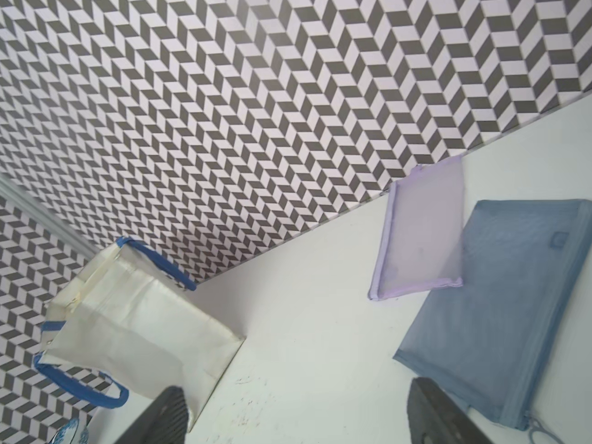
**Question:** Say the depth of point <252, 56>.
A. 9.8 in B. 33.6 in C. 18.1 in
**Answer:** C

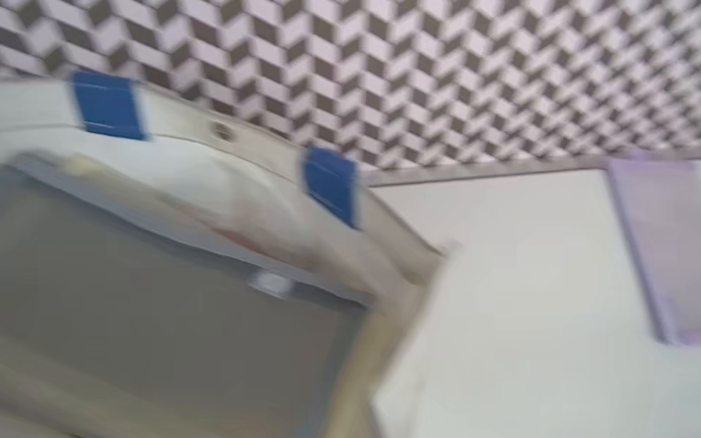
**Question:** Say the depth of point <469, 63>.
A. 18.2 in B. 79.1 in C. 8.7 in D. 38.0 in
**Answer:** A

